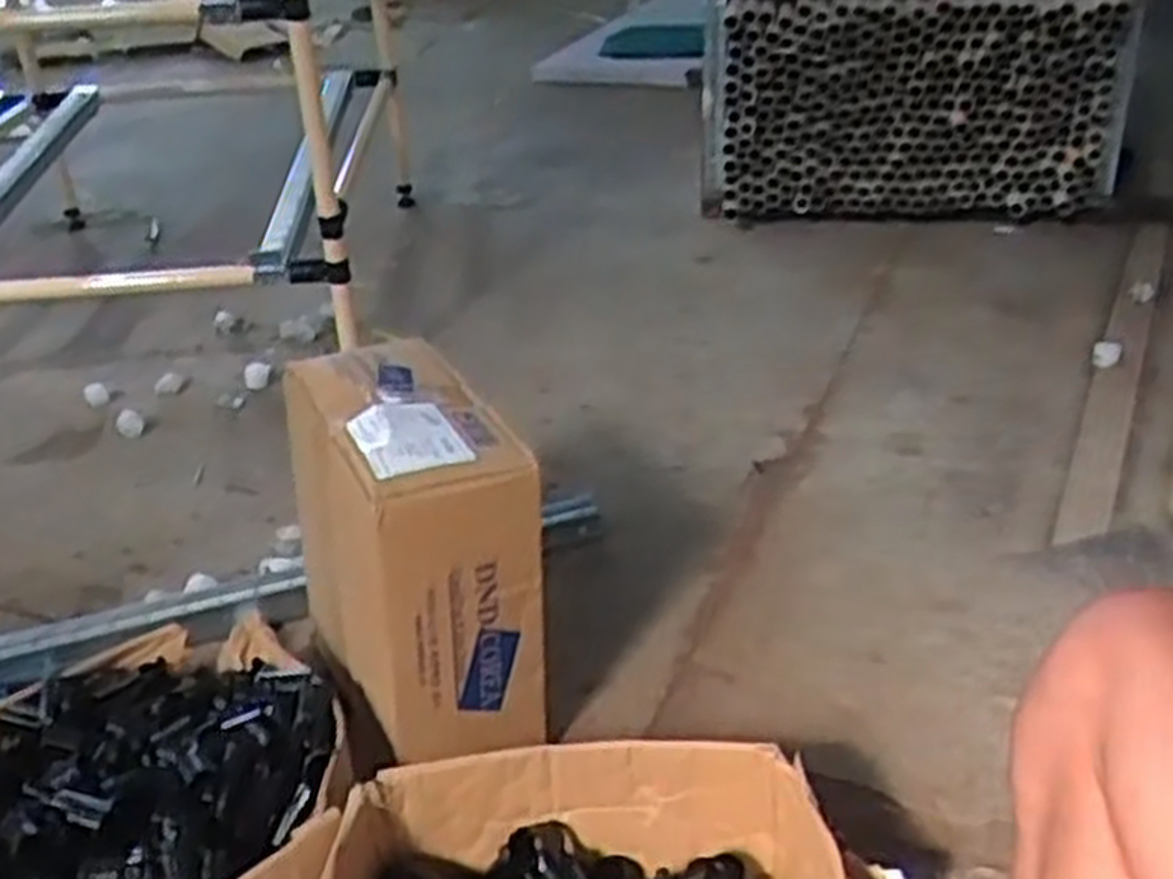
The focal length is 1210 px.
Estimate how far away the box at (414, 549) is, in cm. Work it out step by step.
Endpoints: (401, 338), (452, 757)
Actual size ≈ 36.9 cm
Size in the image = sqrt((452 - 401)^2 + (757 - 338)^2) = 422 px
Depth = focal length * actual size / size in the image = 1210 * 36.9 / 422 = 105.8 cm
